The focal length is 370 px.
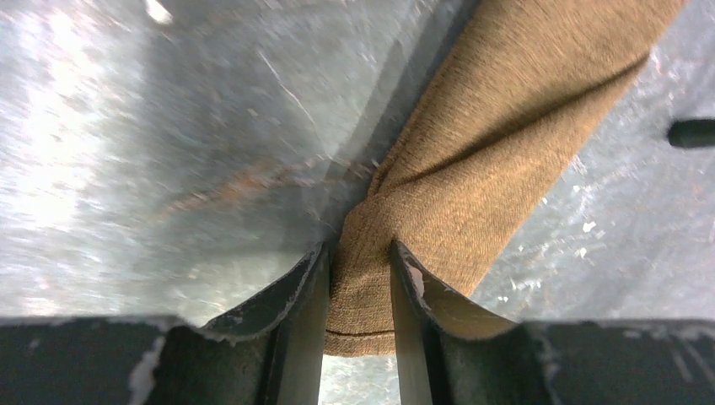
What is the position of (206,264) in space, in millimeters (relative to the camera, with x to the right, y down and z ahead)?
(-57, 22, 133)

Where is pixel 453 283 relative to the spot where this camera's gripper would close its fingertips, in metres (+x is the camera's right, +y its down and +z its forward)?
(0.042, 0.017, 0.012)

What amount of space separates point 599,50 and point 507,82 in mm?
42

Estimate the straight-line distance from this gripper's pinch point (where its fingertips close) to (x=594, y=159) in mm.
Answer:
158

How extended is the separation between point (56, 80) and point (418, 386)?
0.111 metres

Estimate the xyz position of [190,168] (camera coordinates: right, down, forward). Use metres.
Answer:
(-0.055, -0.011, 0.114)

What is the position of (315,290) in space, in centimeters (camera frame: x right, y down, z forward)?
(-1.3, 2.4, 9.9)

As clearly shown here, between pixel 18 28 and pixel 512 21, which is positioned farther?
pixel 512 21

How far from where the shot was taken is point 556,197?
21.3 cm

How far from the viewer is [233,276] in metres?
0.141

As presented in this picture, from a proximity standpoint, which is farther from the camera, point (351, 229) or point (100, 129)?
point (351, 229)

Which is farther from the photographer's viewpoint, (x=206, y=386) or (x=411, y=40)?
(x=411, y=40)

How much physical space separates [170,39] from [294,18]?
35 millimetres

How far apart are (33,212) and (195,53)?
2.51 inches

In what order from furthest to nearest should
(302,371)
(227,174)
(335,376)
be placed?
(335,376) → (227,174) → (302,371)

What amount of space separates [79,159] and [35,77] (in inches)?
0.88

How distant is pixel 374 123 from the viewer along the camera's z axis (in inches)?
5.35

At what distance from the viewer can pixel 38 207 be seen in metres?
0.101

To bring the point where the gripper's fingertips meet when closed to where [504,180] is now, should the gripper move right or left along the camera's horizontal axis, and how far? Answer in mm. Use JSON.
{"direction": "right", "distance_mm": 56}

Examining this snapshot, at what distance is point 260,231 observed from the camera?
5.38 inches

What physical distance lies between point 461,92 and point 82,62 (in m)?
0.108

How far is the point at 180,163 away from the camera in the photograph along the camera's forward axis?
0.369ft

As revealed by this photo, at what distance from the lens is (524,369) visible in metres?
0.032

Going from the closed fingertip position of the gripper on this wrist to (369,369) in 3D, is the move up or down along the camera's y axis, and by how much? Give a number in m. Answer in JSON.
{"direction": "down", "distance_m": 0.079}

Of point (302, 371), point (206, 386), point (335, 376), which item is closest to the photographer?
point (206, 386)

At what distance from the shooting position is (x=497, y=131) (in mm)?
132

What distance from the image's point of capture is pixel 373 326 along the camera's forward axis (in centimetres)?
14.6
